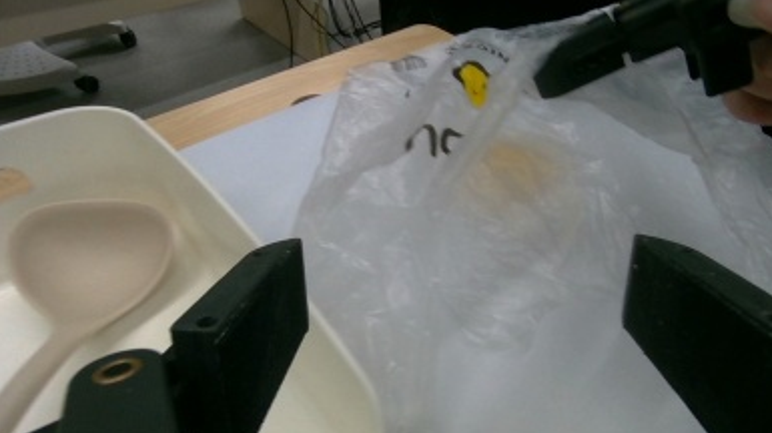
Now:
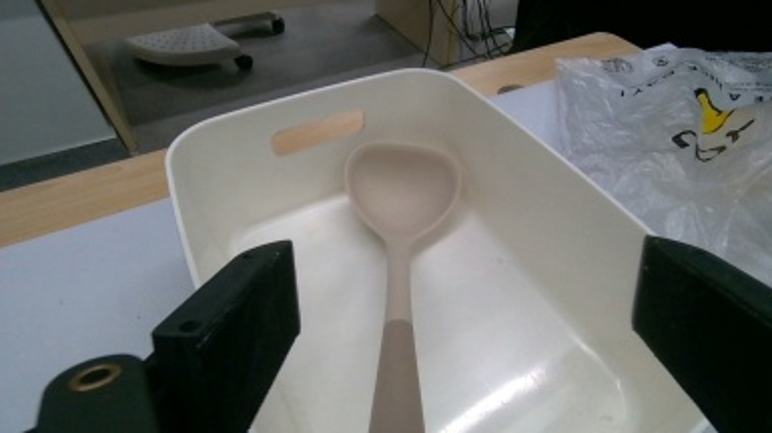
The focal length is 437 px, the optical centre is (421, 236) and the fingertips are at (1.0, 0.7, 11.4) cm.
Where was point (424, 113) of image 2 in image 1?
[117, 159]
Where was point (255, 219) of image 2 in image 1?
out of view
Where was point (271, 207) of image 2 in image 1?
out of view
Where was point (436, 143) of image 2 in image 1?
[143, 192]
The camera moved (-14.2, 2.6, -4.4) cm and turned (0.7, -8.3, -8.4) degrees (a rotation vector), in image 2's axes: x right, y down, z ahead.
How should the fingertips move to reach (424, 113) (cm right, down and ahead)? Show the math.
In image 1: (117, 159)
Lens distortion: small
Without the rotation = (117, 159) rotated by (-0.7, 8.3, 8.4) degrees = (216, 135)
Parallax in x = 216 - 424 = -208 px
Pixels from centre = 216 - 421 = -205 px
Depth = (focal length · move right - pixels from centre · move ahead) / parallax = (437 · (-14.2) - (-205) · (-4.4)) / (-208) = (-6205.4 - 902) / (-208) = -7107.4 / (-208) = 34.2 cm
Right of the camera = (x - centre x) · depth / focal length = (424 - 421) · 34.2 / 437 = 0.2 cm
Down from the camera = (y - centre y) · depth / focal length = (113 - 236) · 34.2 / 437 = -9.6 cm
Offset = (right, down, depth) - fingertips = (0.2, -9.6, 34.2) - (1.0, 0.7, 11.4) = (-0.8, -10.3, 22.8) cm
Is that point where the fingertips would close? no
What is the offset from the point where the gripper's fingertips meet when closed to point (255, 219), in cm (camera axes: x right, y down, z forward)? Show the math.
In image 1: out of view, so can't triangulate
Depth by eye ≈ 32.4 cm
Right of the camera = (x - centre x) · depth / focal length = (255 - 421) · 32.4 / 437 = -12.3 cm
Down from the camera = (y - centre y) · depth / focal length = (219 - 236) · 32.4 / 437 = -1.3 cm
Offset = (right, down, depth) - fingertips = (-12.3, -1.3, 32.4) - (1.0, 0.7, 11.4) = (-13.3, -2.0, 21.0) cm
Is that point where the fingertips would close? no
